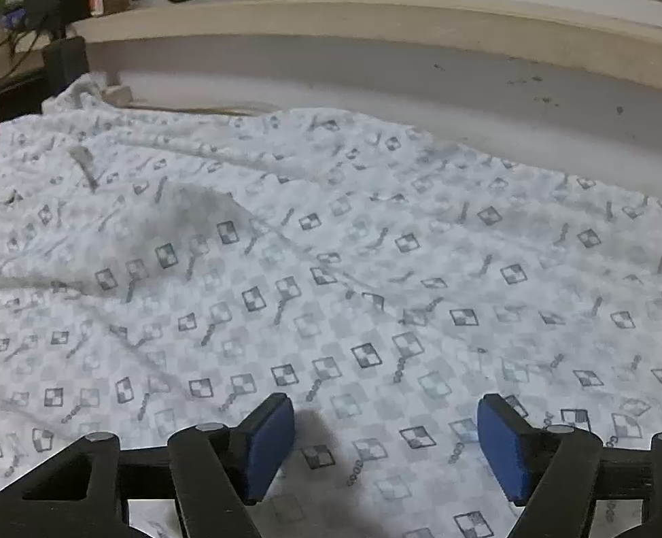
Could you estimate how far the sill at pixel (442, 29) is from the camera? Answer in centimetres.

Looks like 28.5 cm.

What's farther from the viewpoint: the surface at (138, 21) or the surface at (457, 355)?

The surface at (138, 21) is more distant.

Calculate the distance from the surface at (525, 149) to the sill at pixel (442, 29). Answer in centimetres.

About 10.4 cm, straight-line.

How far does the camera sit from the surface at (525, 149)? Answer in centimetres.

Looks like 33.1 cm.

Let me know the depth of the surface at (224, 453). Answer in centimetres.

The surface at (224, 453) sits about 9.5 cm away.

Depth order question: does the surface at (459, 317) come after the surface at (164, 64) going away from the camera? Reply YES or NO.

NO

